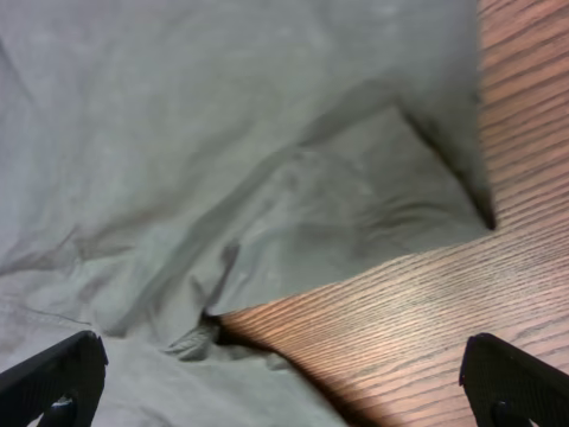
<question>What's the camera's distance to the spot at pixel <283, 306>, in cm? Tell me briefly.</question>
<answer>27.3 cm, roughly.</answer>
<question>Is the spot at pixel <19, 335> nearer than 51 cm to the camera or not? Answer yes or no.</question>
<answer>Yes.</answer>
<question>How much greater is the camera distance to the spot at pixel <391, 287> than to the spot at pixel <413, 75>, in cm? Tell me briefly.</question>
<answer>My estimate is 4.9 cm.</answer>
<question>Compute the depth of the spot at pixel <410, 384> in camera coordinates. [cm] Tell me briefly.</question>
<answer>Maybe 26.9 cm.</answer>
